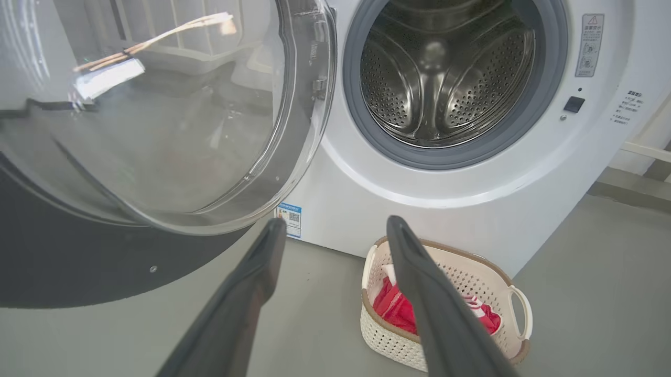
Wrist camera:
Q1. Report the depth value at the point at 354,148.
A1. 0.535 m

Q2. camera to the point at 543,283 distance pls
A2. 0.725 m

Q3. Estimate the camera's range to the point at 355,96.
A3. 0.478 m

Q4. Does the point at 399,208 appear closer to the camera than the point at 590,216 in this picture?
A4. yes

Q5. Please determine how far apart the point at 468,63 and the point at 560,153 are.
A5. 0.383 m

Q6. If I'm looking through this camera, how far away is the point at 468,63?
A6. 0.670 m

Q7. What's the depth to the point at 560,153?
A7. 0.418 m

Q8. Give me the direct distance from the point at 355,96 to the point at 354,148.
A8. 0.104 m

